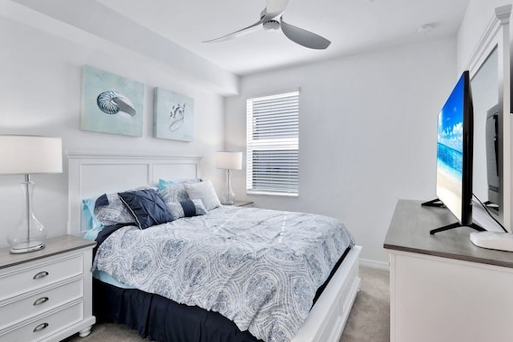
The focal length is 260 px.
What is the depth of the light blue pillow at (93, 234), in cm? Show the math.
Edge pixels: (100, 226), (91, 240)
Real size ≈ 15.2 cm
Apparent size = √((100 - 91)² + (240 - 226)²) = 17 px
Distance from the camera = focal length × real size / apparent size = 260 × 15.2 / 17 = 232.5 cm
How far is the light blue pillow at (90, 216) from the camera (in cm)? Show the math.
Edge pixels: (87, 198), (92, 229)
Real size ≈ 28.9 cm
Apparent size = √((92 - 87)² + (229 - 198)²) = 31 px
Distance from the camera = focal length × real size / apparent size = 260 × 28.9 / 31 = 242.4 cm
